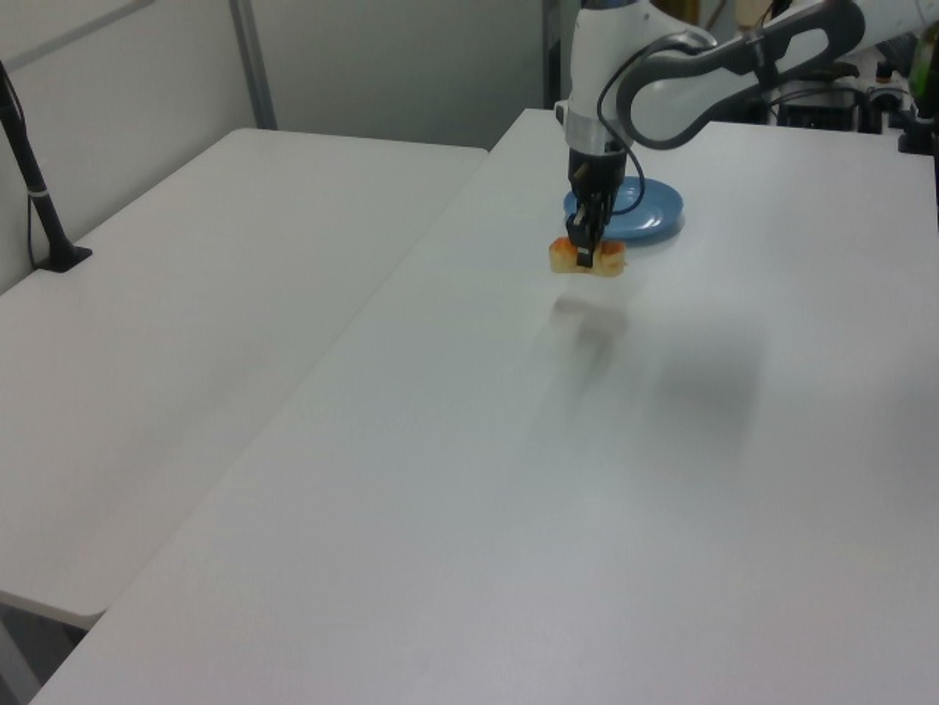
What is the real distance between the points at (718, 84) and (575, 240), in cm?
31.8
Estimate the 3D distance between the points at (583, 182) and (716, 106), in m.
0.233
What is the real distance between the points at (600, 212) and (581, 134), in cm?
12.0
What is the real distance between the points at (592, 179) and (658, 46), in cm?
19.0
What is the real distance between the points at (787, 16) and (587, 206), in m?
0.342
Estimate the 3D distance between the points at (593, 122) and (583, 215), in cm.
12.7
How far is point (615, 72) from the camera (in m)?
1.050
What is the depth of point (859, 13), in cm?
88.8
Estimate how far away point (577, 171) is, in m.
1.151
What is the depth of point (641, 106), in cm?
97.0
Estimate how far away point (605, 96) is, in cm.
107.1
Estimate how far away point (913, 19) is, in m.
0.902
